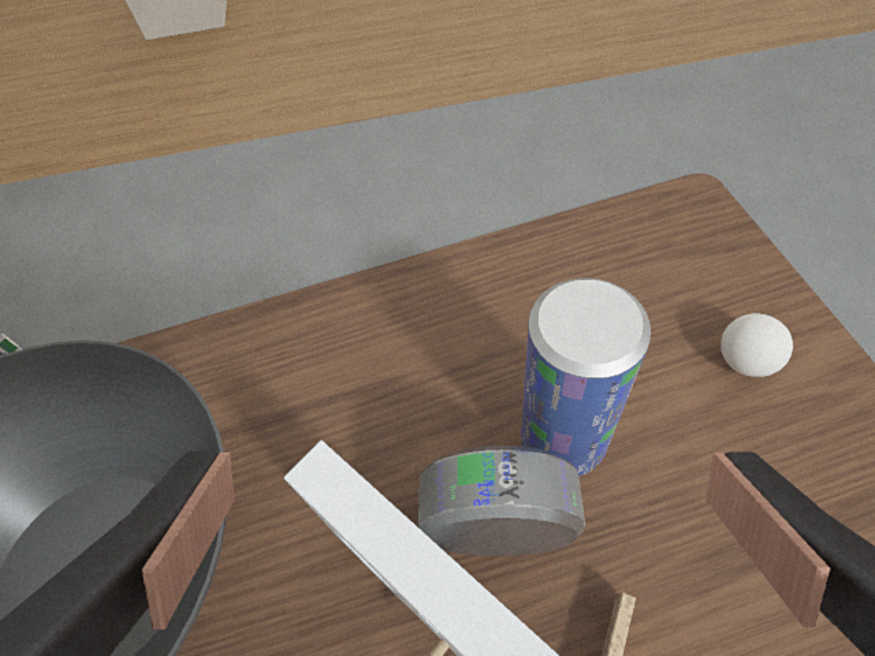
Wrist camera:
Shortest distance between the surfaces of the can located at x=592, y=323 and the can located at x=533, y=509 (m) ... 0.01
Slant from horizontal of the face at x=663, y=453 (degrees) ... 0
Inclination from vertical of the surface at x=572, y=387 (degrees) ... 0
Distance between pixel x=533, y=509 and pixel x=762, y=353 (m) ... 0.19
